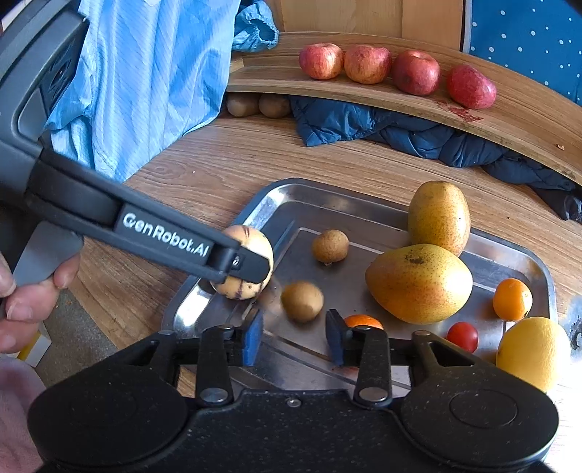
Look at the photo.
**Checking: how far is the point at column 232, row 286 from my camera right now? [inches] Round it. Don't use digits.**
seven inches

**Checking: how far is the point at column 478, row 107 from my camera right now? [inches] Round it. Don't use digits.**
ten inches

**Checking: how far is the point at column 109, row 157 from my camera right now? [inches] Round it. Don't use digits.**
thirteen inches

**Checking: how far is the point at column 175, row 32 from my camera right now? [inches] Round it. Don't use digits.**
eleven inches

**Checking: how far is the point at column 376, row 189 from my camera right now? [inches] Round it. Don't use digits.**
eleven inches

